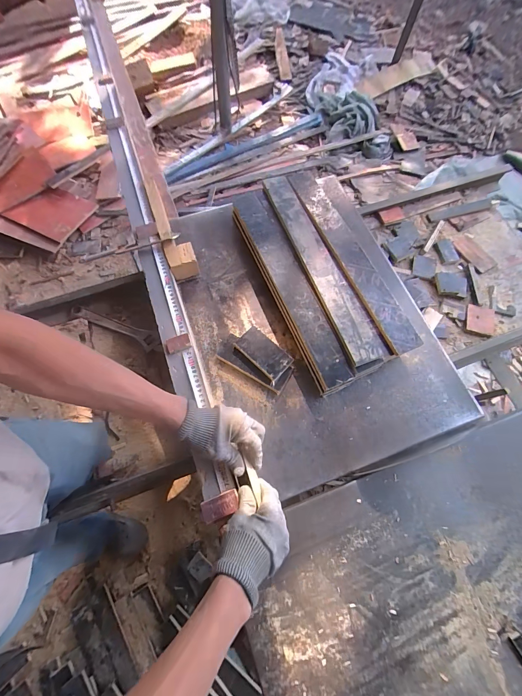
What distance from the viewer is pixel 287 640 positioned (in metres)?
0.47

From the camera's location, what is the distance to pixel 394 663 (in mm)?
460

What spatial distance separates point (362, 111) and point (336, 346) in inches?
77.72

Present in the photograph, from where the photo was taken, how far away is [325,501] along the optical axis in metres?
0.54

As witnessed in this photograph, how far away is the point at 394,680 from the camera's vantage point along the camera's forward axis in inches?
17.85

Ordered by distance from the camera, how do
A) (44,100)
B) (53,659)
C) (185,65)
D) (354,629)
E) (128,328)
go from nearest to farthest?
(354,629)
(128,328)
(53,659)
(44,100)
(185,65)

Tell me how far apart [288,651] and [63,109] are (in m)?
2.69

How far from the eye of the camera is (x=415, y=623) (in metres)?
0.48

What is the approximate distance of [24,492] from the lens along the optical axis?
388 mm

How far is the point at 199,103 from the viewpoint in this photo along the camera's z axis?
184.4cm

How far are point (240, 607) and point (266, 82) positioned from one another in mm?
2507

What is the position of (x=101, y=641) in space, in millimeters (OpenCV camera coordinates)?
(-552, 1015, 1020)

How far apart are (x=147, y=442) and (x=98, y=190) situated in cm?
166.2

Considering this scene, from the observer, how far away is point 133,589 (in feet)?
3.60

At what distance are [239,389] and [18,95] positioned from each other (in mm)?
2583

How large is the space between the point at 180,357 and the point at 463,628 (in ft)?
2.16

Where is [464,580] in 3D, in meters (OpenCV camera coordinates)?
(0.345, 0.393, 0.499)

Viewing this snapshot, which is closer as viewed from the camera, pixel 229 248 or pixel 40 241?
pixel 229 248

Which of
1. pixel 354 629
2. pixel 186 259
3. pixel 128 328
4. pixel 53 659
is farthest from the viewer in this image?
pixel 53 659

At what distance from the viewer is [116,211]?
1.60 m

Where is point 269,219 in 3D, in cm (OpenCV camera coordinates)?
(2.1, -31.1, 71.5)

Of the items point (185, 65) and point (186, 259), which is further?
point (185, 65)
